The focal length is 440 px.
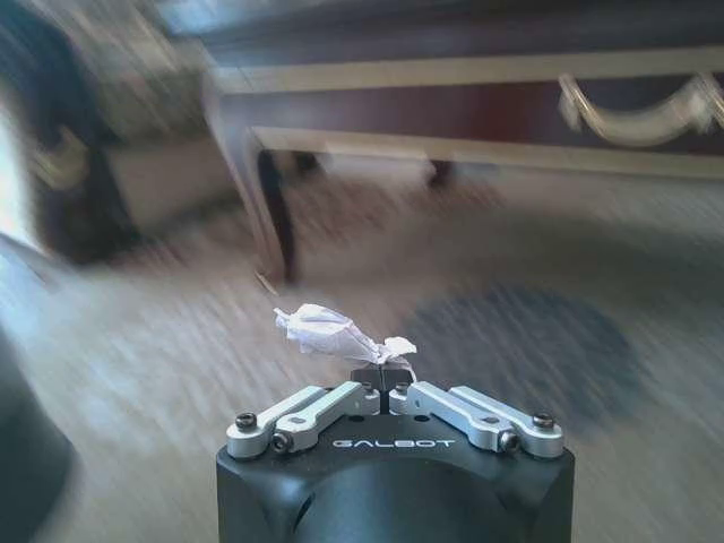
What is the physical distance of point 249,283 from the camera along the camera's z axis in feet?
3.289

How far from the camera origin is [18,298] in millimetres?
1045

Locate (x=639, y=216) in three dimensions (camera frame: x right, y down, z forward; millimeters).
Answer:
(732, -151, 1132)

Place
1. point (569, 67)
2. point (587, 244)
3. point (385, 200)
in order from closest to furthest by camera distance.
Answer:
point (569, 67) < point (587, 244) < point (385, 200)

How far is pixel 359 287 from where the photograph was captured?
0.940 m

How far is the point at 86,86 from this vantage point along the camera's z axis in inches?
39.41

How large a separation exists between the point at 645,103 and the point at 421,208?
908 mm

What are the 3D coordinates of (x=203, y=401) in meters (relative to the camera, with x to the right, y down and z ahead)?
(-0.234, 0.193, 0.677)

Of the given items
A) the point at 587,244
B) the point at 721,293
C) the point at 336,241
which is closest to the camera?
the point at 721,293

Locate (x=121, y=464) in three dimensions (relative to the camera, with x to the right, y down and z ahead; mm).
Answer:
(-312, 252, 585)

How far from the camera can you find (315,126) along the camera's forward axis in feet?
2.266

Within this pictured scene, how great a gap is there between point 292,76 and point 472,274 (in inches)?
21.00

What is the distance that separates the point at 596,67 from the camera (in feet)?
1.412

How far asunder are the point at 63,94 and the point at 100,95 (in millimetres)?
77

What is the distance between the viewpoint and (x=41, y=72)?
931 millimetres

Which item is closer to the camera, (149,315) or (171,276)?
(149,315)

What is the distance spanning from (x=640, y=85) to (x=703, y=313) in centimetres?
52.8

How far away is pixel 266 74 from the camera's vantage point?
0.695 metres

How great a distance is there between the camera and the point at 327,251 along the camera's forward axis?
1114 mm

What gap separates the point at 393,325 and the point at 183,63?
0.888m

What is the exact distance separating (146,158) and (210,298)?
488mm

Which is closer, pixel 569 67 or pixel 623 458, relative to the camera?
pixel 569 67

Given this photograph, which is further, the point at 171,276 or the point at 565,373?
the point at 171,276
